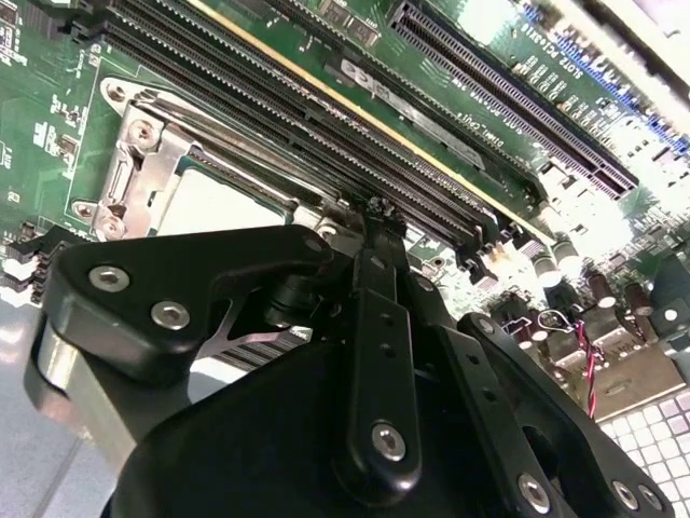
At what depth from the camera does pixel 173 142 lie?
0.444 feet

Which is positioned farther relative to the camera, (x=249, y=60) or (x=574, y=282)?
(x=574, y=282)

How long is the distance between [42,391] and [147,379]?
0.023m

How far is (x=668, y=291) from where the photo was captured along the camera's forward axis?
0.523 ft

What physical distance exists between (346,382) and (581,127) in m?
0.108

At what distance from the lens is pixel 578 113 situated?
125mm

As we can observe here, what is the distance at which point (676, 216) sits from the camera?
146 millimetres

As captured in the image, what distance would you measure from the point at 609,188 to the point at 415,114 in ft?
0.216

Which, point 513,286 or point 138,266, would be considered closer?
point 138,266

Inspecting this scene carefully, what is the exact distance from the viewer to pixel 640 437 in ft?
0.507

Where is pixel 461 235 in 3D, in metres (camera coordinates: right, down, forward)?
(0.043, -0.008, 0.154)

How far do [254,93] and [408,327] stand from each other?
8.1 centimetres

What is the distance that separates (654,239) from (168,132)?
0.172 meters

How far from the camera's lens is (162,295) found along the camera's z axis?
0.075 m

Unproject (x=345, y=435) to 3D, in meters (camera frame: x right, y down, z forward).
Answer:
(0.000, 0.026, 0.063)

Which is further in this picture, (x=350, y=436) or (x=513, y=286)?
(x=513, y=286)

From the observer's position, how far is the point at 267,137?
13.5cm

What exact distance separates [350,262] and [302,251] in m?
0.021

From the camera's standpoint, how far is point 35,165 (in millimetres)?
154

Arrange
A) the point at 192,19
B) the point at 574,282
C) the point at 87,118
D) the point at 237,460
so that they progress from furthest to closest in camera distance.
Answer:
the point at 574,282
the point at 87,118
the point at 192,19
the point at 237,460

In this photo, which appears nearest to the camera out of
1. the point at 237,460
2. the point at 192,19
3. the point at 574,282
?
the point at 237,460

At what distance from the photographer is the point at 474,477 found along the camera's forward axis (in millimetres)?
69

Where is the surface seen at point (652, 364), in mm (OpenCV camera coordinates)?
(118, 41, 161)
